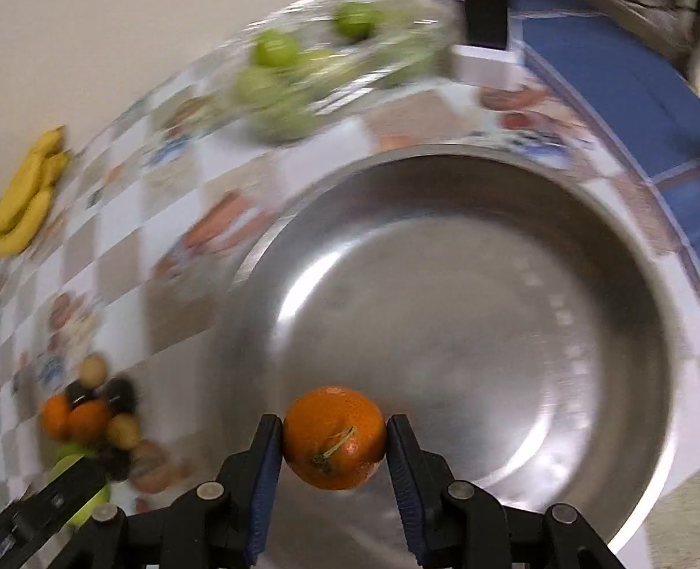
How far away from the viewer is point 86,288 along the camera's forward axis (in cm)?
26.3

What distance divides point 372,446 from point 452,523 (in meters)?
0.040

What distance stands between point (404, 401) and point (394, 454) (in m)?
0.072

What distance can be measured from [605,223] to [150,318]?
0.945ft

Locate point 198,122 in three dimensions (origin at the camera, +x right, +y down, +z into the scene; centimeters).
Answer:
(-14.2, -16.2, 29.6)

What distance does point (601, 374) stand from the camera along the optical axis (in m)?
0.140

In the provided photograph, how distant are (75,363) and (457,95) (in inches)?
15.02

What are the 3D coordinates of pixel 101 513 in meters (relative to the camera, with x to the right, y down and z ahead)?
(-0.055, 0.048, 0.051)

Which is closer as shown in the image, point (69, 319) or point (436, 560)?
point (436, 560)

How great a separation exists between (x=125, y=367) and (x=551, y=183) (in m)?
0.297

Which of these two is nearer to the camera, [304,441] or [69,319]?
[304,441]

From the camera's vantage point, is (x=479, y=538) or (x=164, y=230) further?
(x=164, y=230)

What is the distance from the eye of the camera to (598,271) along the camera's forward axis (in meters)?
0.149

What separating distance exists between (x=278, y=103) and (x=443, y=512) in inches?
9.45

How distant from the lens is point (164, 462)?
0.604 feet

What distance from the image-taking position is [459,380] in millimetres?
162

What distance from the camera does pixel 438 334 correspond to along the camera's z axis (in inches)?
6.78

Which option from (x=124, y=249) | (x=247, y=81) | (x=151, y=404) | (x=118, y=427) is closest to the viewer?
(x=118, y=427)

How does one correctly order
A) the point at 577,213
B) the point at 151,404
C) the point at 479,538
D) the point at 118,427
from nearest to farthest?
1. the point at 479,538
2. the point at 577,213
3. the point at 118,427
4. the point at 151,404

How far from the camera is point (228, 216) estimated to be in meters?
0.238

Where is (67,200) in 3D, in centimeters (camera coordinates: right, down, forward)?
(-36.1, -12.6, 34.2)

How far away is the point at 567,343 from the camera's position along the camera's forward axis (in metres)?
0.152

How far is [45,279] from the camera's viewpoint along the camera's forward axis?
0.296 metres
